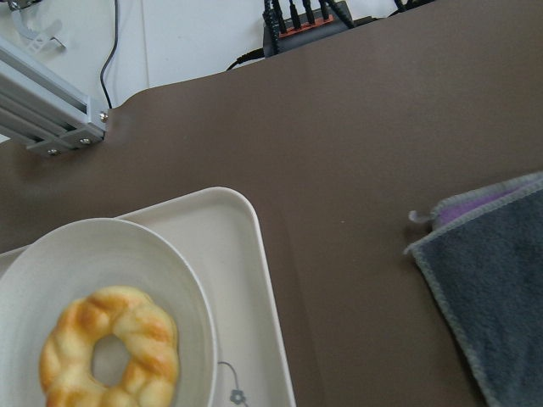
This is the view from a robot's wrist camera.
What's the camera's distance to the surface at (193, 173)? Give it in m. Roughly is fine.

0.31 m

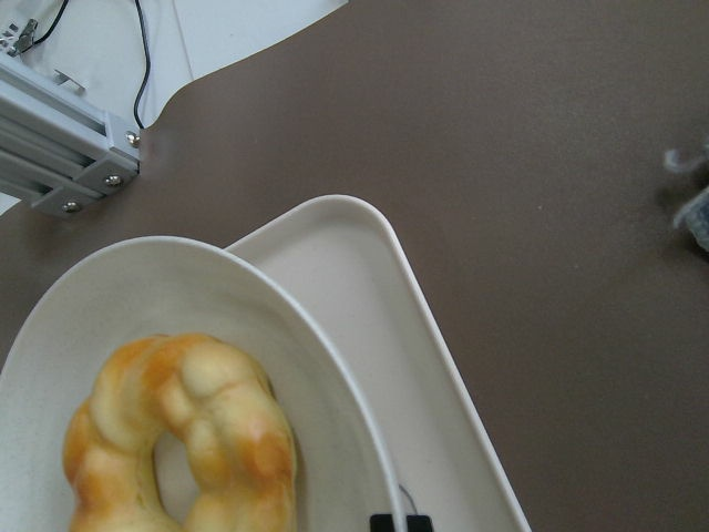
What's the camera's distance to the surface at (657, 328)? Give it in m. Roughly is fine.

0.18 m

